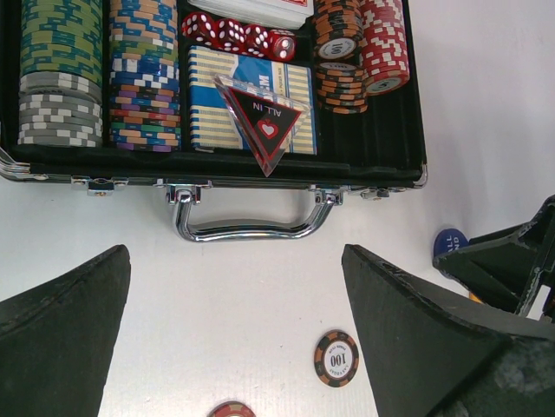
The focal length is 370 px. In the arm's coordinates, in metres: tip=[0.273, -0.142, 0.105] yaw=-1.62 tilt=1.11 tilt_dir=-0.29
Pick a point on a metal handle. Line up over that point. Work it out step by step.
Metal handle: at (183, 195)
Where the gripper would land: (171, 261)
Offset right in the image ≈ -0.003 m
Offset up in the image ≈ 0.037 m
Image right, in the arm's axes = (cos(yaw), sin(yaw)) = (cos(-1.62), sin(-1.62)) = (-0.049, -0.999)
Image up, in the arm's axes = (-sin(yaw), cos(yaw)) = (0.999, -0.049)
Move = offset right × image right + offset up × image up = -0.003 × (-0.049, -0.999) + 0.037 × (0.999, -0.049) = (0.037, 0.001) m
New position = tip + move = (0.273, -0.142) + (0.037, 0.001) = (0.310, -0.141) m
Distance to move = √(0.037² + 0.001²) = 0.037 m
Already lined up (within 0.02 m)? 0.037 ≥ 0.02, so no
